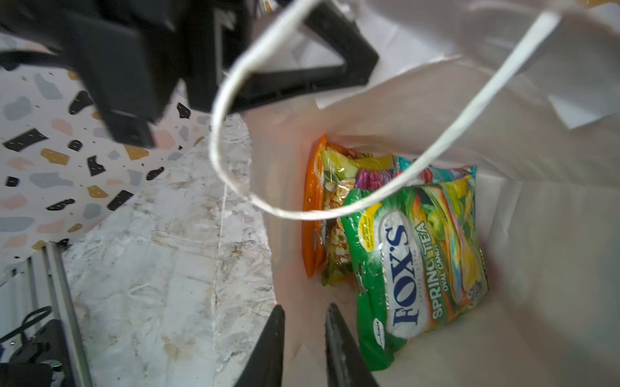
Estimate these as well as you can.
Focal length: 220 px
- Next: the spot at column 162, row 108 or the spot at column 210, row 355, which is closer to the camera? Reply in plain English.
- The spot at column 162, row 108, I think.
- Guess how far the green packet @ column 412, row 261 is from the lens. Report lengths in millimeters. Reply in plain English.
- Depth: 168 mm.
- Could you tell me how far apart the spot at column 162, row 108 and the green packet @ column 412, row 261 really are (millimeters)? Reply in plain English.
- Just about 180 mm.
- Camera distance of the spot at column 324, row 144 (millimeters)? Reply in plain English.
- About 217 mm from the camera.
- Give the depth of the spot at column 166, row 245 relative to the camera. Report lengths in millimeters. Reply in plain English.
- The spot at column 166, row 245 sits about 405 mm away.
